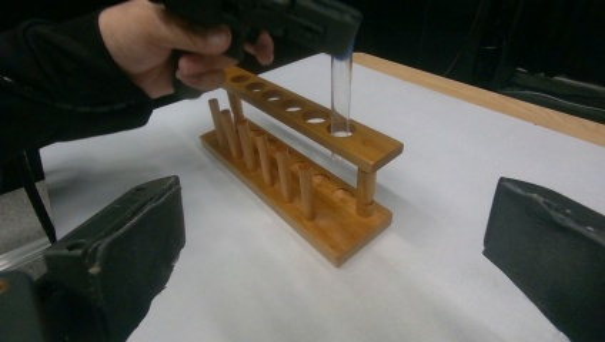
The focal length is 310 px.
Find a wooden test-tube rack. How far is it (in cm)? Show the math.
Pixel: (333, 211)
Endpoints: (276, 212), (325, 107)
Size in the image = √((325 - 276)² + (212 - 107)²) = 116 px
Physical size ≈ 10.3 cm
Depth = focal length · physical size / size in the image = 310 · 10.3 / 116 = 27.5 cm
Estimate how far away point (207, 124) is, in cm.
43.7
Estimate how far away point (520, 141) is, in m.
0.355
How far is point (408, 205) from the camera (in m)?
0.290
